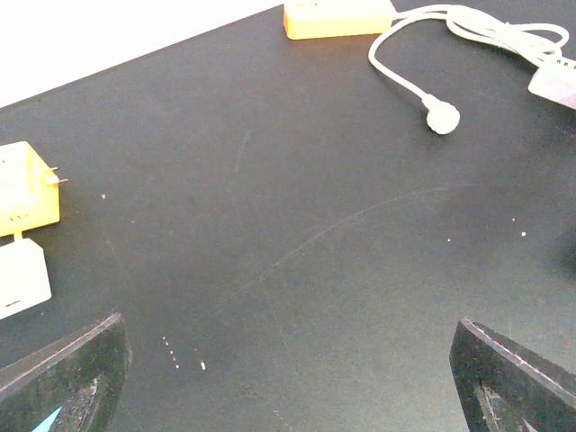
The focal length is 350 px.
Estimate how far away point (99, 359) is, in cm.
8.1
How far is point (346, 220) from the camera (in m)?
0.359
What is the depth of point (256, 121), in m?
0.427
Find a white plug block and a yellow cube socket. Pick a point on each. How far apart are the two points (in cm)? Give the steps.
White plug block: at (24, 283), depth ≈ 28.7 cm
Yellow cube socket: at (322, 18), depth ≈ 49.9 cm
Difference across the image ≈ 43.0 cm
Depth difference = 49.9 − 28.7 = 21.2 cm
Total distance = √(difference across the image² + depth difference²) = √(43.0² + 21.2²) = 47.9 cm
